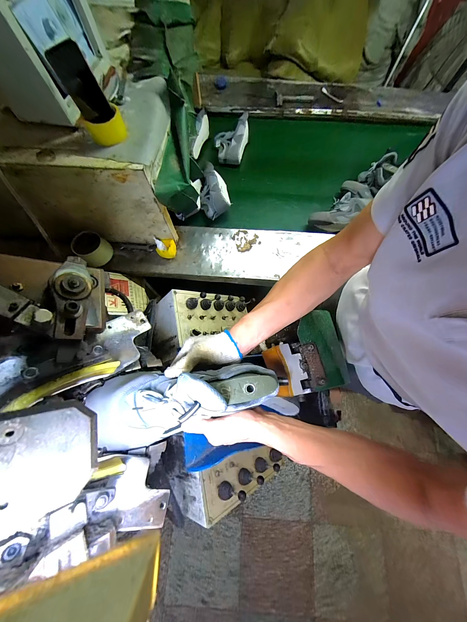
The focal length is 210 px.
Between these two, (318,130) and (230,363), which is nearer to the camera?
(230,363)

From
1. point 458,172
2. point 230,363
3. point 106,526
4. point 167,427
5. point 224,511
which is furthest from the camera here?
point 224,511

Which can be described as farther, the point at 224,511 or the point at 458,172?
the point at 224,511

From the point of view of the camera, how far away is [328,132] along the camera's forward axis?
1.09 metres

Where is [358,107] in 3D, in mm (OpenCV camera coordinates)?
(649, -1059, 1089)

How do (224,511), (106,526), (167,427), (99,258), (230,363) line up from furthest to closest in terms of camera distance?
1. (99,258)
2. (224,511)
3. (230,363)
4. (167,427)
5. (106,526)

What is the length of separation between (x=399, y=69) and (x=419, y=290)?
2.35 metres

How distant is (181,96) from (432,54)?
7.094 feet

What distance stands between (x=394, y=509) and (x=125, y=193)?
900 mm

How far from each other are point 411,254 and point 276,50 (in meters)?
2.22

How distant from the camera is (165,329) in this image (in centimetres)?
72.0

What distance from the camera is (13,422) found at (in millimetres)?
100

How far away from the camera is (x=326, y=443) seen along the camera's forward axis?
32.9 cm

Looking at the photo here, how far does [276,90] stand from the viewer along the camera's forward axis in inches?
43.00

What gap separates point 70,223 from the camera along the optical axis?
30.07 inches

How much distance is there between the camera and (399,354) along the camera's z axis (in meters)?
0.30

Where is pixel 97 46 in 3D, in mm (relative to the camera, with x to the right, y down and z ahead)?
(-402, -786, 622)

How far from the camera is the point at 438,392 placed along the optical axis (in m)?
0.24

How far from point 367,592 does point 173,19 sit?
2.68m

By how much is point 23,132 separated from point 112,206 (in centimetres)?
29.3

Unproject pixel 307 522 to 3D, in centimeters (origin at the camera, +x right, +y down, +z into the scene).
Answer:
(41.4, 118.3, 117.3)

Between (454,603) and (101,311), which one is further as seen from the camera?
(454,603)

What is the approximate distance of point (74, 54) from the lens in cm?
46.5
